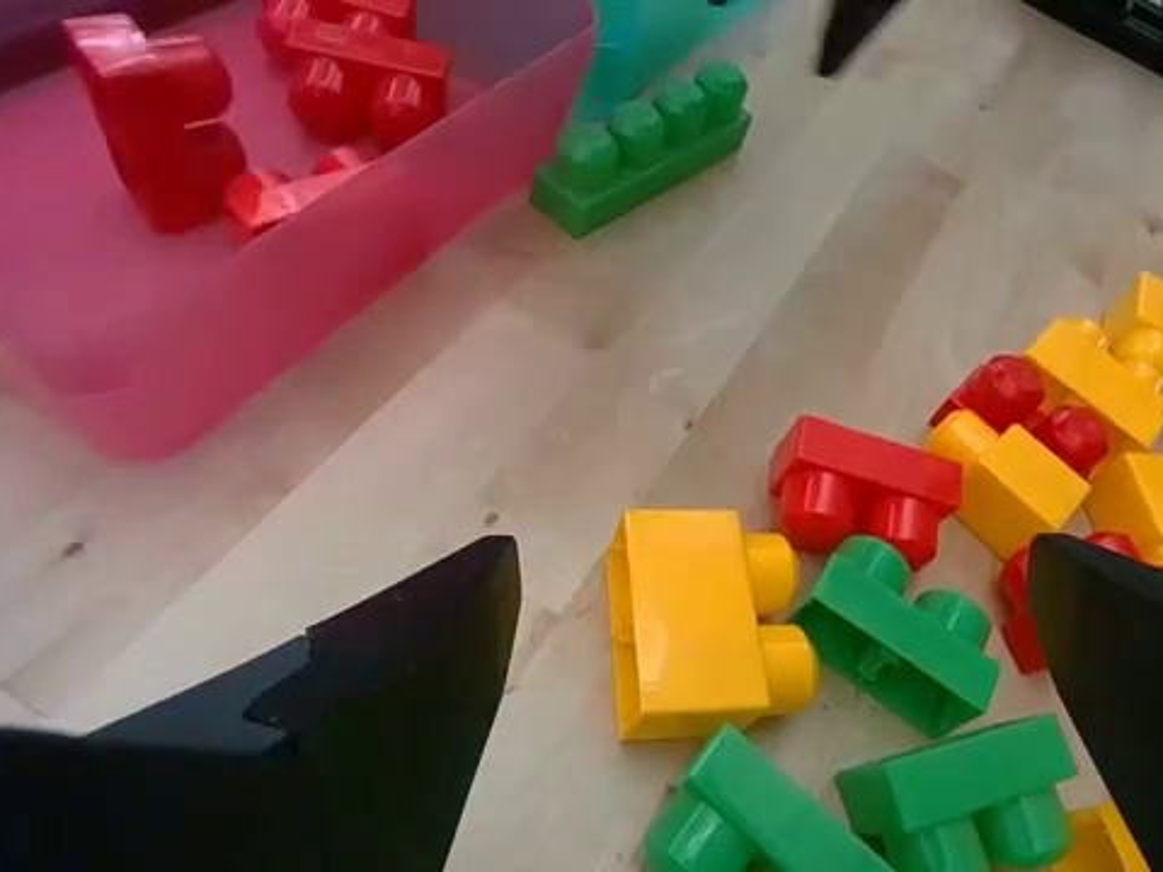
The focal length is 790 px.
If the small green block near <907, 650> got shoved toward the yellow block near <713, 669>, would it move to the right from the camera's view?

no

Placing a thin print of this photo face up on a lightbox and looking down, which side would the small green block near <907, 650> appear on: left or right?

right

If the photo were flipped horizontally, which side would the red block near <858, 483> be on, left or right?

left

